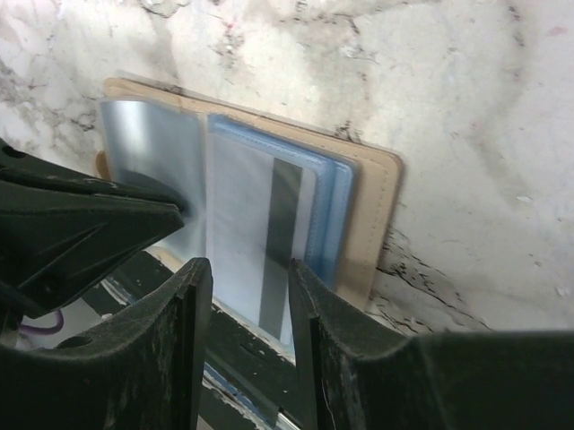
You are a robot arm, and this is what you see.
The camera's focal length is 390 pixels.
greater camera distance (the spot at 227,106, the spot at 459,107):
spot at 227,106
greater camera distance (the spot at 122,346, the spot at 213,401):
spot at 213,401
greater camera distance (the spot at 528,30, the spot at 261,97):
spot at 261,97
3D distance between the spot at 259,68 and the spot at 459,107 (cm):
7.2
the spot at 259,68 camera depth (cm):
14.5
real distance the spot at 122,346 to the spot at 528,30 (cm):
11.2
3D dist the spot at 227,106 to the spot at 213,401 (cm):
20.8
